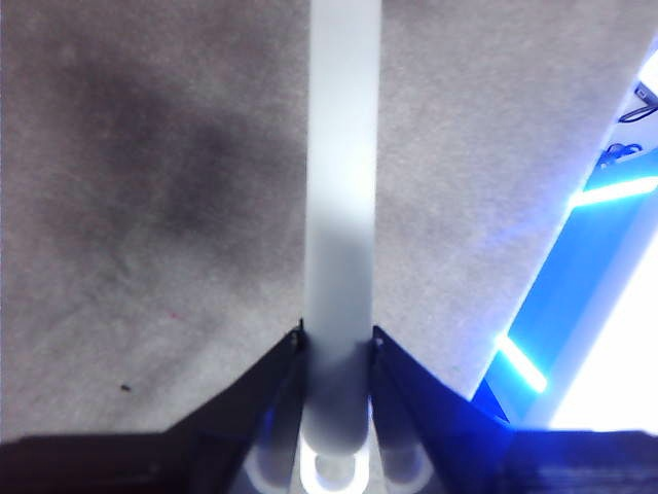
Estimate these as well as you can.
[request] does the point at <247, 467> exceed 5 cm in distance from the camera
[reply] Yes
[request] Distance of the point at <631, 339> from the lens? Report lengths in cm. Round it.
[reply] 22
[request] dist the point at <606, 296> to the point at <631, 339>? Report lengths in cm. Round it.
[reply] 2
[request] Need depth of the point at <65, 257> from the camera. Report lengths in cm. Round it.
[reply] 22
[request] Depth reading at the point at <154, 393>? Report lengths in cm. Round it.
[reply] 23
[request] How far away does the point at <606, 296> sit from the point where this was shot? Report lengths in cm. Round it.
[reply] 23
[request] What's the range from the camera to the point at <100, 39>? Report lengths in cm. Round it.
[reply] 21
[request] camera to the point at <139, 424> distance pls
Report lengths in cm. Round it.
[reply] 23
